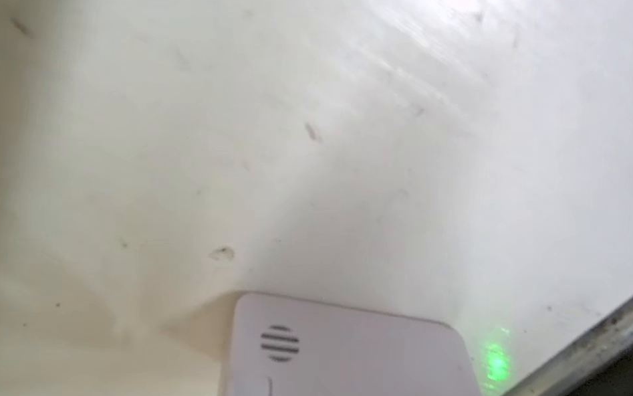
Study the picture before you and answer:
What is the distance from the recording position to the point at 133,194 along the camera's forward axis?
0.286ft

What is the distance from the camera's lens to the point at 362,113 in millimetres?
80

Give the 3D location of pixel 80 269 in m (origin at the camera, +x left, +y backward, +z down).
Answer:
(0.050, -0.097, 0.015)

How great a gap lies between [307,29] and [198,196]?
0.04m

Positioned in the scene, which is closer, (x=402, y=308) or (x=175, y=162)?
(x=175, y=162)

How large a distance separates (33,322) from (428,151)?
0.10 meters

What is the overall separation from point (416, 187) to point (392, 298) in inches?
1.18

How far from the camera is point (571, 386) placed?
0.403ft

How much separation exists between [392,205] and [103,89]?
0.183ft

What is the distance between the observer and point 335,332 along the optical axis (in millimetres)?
100

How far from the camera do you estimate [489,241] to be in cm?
9.8

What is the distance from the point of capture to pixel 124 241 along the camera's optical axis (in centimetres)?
9.3

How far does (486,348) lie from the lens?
0.388 feet

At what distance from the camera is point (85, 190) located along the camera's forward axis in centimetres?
8.6

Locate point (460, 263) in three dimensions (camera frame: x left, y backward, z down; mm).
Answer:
(-33, -101, 14)

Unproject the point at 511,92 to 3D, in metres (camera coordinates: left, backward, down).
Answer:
(-0.035, -0.079, -0.017)

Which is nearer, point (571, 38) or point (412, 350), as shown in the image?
point (571, 38)

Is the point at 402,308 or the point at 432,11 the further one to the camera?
the point at 402,308

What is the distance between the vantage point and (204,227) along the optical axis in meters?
0.09

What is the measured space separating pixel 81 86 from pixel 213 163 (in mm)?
24

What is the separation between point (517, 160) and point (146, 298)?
0.09 m
